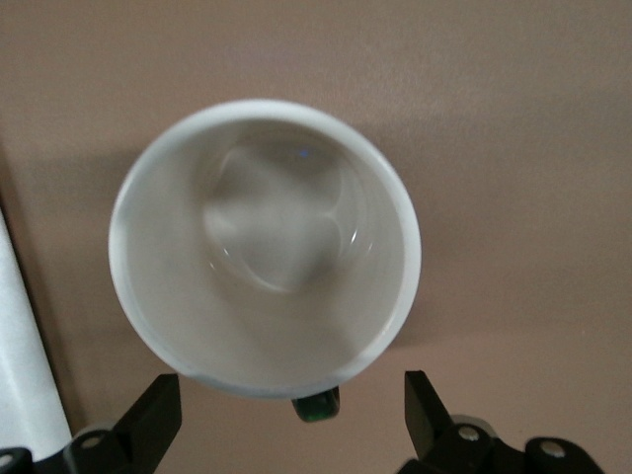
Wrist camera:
Question: Exceeds 14 cm in width: the cup?
Answer: no

